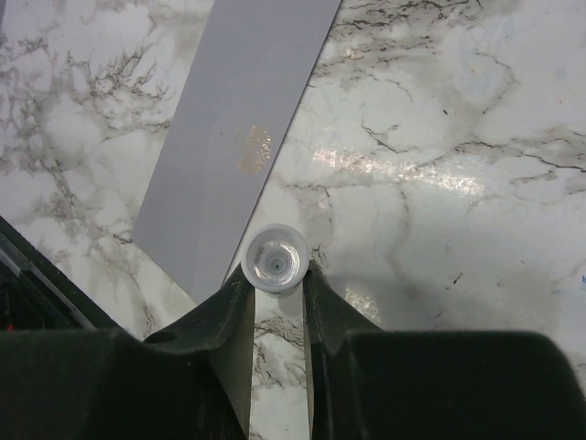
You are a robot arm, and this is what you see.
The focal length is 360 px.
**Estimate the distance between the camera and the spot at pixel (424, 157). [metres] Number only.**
0.169

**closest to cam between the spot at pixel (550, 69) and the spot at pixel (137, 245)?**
spot at pixel (550, 69)

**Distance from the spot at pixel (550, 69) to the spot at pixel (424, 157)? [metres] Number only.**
0.059

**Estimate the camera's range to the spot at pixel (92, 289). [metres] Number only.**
0.328

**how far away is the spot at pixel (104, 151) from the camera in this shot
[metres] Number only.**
0.334

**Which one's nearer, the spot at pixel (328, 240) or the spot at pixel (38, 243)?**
spot at pixel (328, 240)

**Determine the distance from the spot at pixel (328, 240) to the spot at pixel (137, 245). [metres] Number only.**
0.176

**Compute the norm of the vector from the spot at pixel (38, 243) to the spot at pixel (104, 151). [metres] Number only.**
0.158

